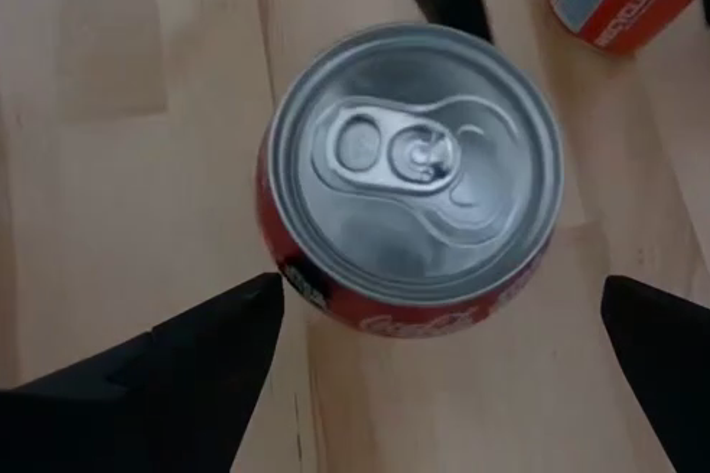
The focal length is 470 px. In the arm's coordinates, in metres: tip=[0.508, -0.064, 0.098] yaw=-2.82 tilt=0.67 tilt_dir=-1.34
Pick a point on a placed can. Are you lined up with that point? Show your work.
Placed can: pixel (410, 178)
Spot straight below the gripper: (449, 299)
Error right in the image: about -0.011 m
Error up in the image: about 0.016 m
Image right, in the arm's axes = (cos(yaw), sin(yaw)) = (cos(-2.82), sin(-2.82)) = (-0.949, -0.316)
Image up, in the arm's axes = (-sin(yaw), cos(yaw)) = (0.316, -0.949)
Move = error right * image right + error up * image up = -0.011 * (-0.949, -0.316) + 0.016 * (0.316, -0.949) = (0.015, -0.012) m
Target = tip + move = (0.508, -0.064) + (0.015, -0.012) = (0.523, -0.076) m
Distance to move = sqrt(0.015^2 + (-0.012)^2) = 0.019 m
Lined up (within 0.02 m)? 0.019 < 0.02, so yes
